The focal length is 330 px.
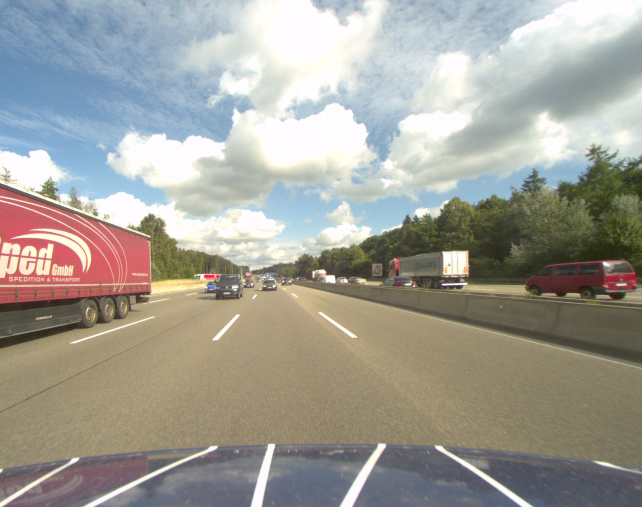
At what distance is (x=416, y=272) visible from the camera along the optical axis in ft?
128

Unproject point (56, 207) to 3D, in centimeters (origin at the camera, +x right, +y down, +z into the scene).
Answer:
(-777, -136, 859)

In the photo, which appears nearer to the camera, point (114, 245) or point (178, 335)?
point (178, 335)

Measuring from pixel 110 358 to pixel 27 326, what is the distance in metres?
2.90

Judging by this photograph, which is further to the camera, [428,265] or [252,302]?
[428,265]

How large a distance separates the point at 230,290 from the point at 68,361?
1798 cm

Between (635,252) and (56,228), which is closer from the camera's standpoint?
(56,228)

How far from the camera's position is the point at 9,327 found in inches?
258

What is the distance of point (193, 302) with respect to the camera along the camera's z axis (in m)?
23.0

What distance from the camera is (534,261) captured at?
155 feet

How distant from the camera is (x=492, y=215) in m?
69.8

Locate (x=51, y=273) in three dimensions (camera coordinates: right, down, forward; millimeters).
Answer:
(-7652, 551, 8153)

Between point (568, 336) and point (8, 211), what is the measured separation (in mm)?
13039

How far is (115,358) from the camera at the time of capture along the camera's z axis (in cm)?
648

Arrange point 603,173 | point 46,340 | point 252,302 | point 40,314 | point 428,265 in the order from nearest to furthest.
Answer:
point 40,314, point 46,340, point 252,302, point 428,265, point 603,173

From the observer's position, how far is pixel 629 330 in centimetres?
680

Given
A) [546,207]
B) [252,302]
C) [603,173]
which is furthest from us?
[603,173]

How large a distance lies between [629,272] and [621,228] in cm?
2707

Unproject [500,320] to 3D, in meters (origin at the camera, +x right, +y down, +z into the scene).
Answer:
(4.91, 1.94, 10.02)

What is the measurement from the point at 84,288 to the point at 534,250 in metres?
51.3

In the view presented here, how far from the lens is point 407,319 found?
12.5m

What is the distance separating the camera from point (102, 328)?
34.9 ft

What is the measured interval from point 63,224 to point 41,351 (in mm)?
3882
